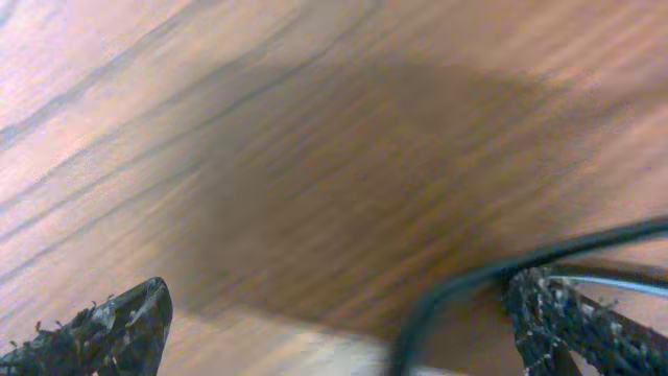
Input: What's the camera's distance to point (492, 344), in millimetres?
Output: Roughly 99 millimetres.
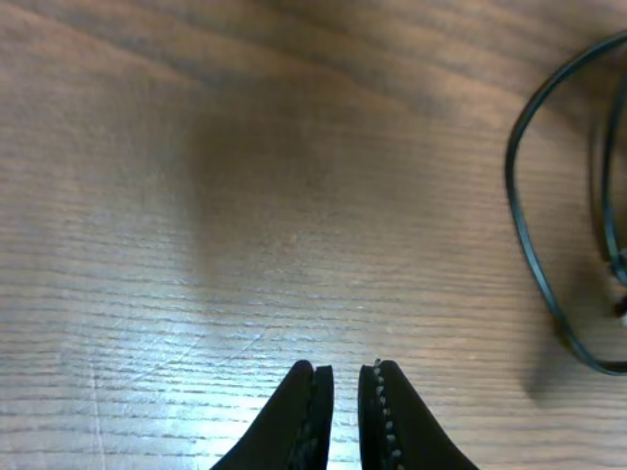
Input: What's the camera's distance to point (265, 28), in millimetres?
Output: Roughly 166 millimetres.
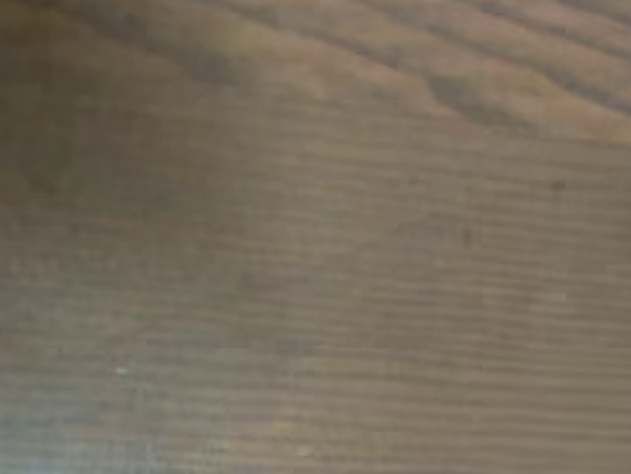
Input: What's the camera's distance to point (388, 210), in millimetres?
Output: Roughly 267 millimetres.
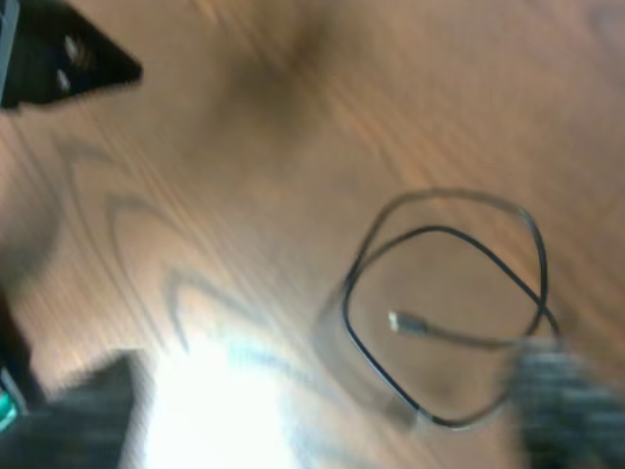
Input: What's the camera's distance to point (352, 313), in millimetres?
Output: Roughly 384 millimetres.
